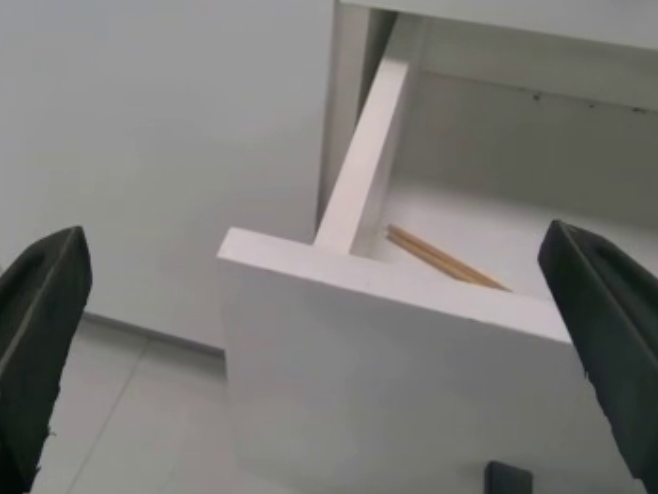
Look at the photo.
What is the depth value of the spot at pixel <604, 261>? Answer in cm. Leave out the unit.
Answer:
11.8
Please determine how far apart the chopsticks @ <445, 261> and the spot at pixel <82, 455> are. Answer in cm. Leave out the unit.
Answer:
59.3
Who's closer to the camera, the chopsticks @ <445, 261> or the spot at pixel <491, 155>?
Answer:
chopsticks @ <445, 261>
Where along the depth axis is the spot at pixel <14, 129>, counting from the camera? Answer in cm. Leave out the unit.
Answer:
53.7
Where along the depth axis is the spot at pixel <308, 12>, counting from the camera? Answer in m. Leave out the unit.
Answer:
0.401
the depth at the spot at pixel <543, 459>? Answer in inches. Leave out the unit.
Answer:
11.3
